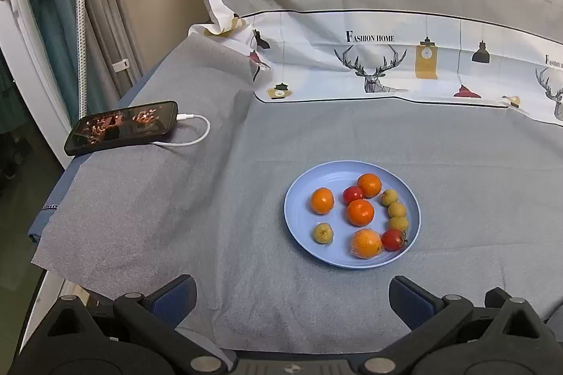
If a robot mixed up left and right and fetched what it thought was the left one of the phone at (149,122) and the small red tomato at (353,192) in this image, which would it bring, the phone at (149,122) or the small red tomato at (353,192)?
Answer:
the small red tomato
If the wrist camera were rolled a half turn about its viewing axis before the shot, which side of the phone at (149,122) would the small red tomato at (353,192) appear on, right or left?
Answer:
left
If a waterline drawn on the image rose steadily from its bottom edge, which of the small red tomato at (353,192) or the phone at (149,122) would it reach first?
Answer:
the small red tomato
